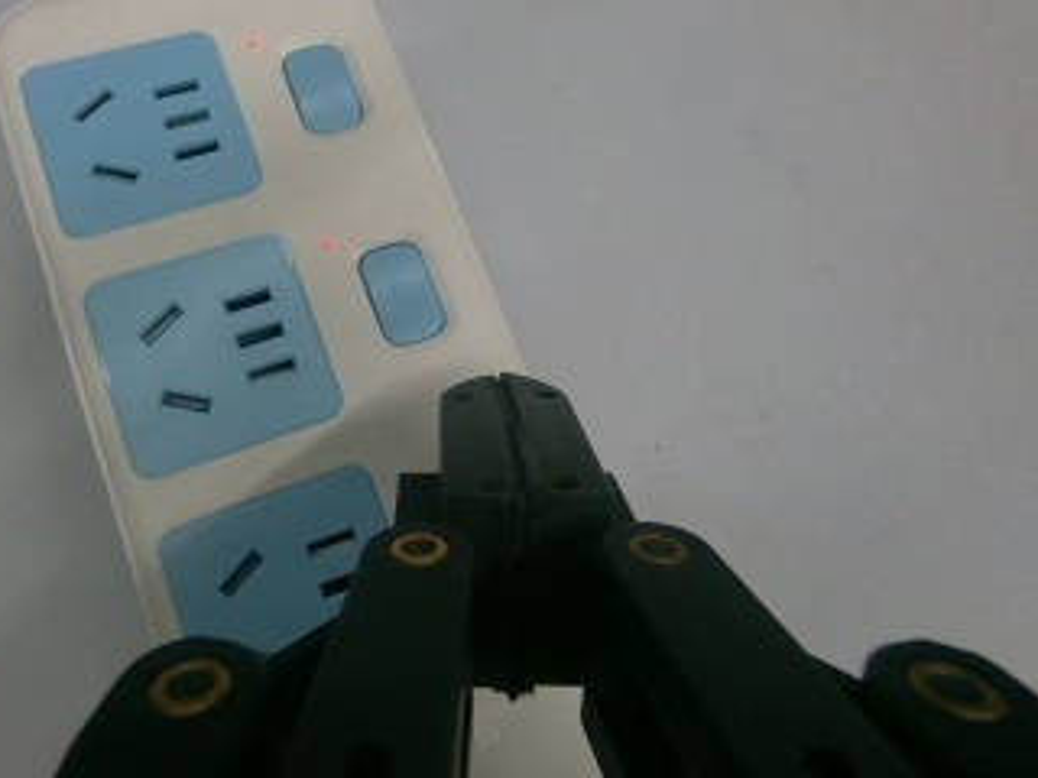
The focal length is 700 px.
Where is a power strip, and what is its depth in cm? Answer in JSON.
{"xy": [280, 312], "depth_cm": 11.8}
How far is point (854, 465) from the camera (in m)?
0.16
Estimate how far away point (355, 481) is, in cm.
11.3
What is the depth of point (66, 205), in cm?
11.6
